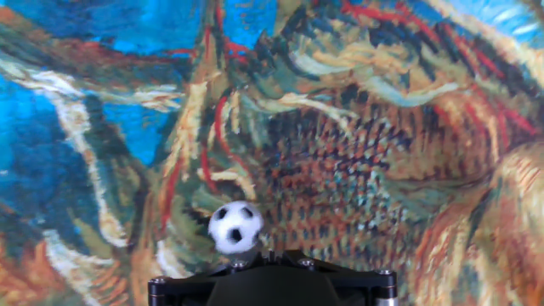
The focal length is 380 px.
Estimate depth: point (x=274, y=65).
0.272 m
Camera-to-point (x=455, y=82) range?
0.283 m
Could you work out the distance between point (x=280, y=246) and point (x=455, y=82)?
0.176 m
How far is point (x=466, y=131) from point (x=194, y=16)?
0.213 m
